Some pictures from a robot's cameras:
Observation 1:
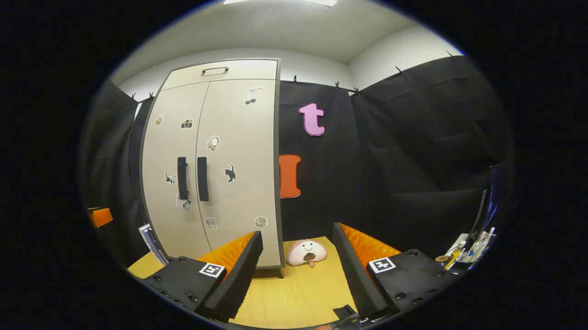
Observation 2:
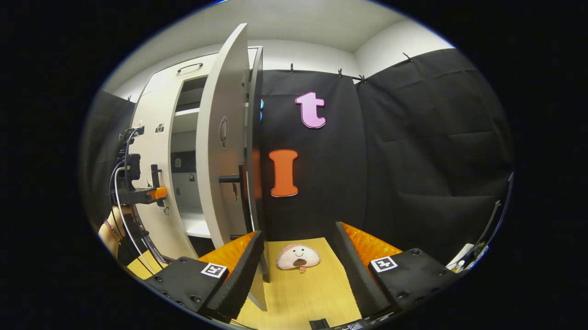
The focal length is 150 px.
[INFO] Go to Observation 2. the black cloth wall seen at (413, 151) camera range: 34 cm.
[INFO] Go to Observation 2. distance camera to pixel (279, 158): 44 cm.
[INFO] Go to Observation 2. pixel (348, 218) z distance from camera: 49 cm.
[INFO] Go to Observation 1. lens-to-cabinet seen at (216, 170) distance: 42 cm.
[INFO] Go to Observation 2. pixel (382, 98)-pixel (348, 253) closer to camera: Pixel (348, 253).
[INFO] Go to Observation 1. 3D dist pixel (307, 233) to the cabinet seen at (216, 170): 92 cm.
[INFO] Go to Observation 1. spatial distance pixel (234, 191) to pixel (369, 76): 225 cm.
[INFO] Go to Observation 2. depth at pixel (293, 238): 45 cm.
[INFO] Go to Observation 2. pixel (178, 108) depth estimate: 28 cm.
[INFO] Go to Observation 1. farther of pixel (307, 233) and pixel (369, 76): Pixel (369, 76).
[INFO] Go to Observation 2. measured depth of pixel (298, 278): 26 cm.
